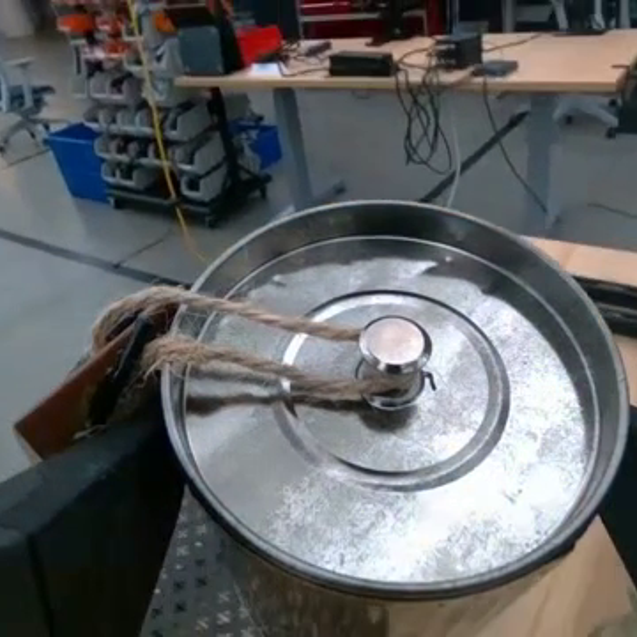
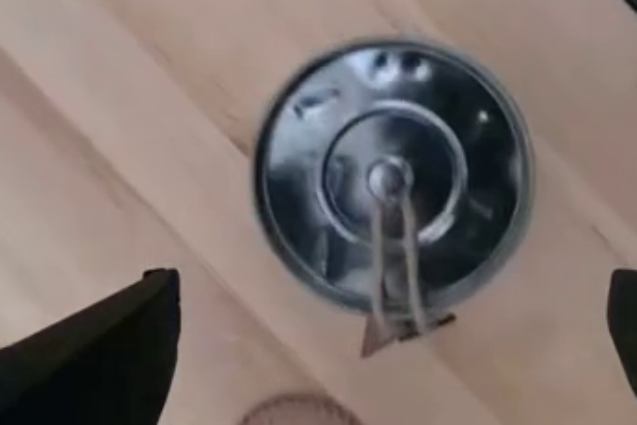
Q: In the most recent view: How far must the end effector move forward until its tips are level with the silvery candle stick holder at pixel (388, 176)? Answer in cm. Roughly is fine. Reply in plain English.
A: Ignoring sideways offset, the silvery candle stick holder at pixel (388, 176) is ahead of the fingertips along the tool axis by 6cm.
